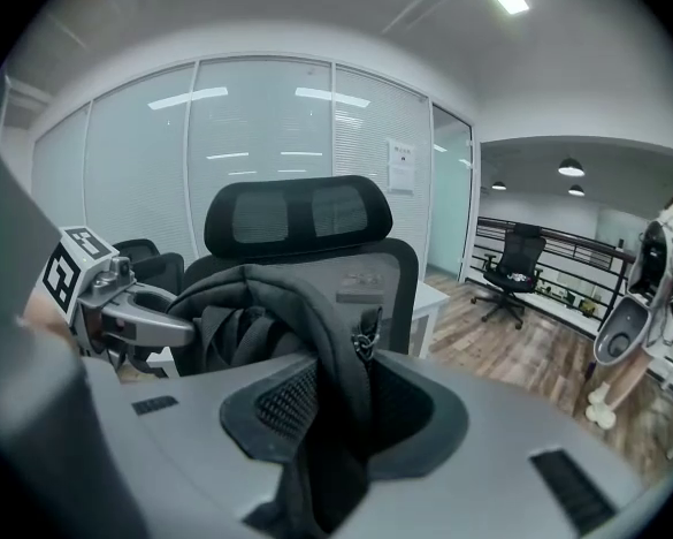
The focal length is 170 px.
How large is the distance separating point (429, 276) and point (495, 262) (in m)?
0.985

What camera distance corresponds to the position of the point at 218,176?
3.321ft

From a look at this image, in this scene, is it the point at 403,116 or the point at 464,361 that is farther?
the point at 403,116

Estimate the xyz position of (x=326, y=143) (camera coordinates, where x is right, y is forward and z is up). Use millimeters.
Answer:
(-89, 1183, 990)

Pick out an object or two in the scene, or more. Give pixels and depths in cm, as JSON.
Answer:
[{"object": "headrest", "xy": [297, 217], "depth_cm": 35.3}]

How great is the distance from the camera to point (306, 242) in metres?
0.366

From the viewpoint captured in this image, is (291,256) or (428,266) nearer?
(291,256)

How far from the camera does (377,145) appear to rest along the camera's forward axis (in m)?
1.318

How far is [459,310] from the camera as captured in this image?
5.574 ft

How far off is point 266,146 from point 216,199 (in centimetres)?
113.9

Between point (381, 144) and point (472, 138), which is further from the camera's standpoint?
point (472, 138)

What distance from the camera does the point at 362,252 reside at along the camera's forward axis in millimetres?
397

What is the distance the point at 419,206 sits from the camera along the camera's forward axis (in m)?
1.663

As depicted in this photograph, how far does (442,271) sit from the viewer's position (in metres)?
2.353

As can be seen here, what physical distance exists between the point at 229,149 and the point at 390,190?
1.379m

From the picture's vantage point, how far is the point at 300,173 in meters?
1.204

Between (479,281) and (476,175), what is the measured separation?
157.7 cm

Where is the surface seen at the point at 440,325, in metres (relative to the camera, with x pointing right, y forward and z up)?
(1.021, 1.509, -0.557)
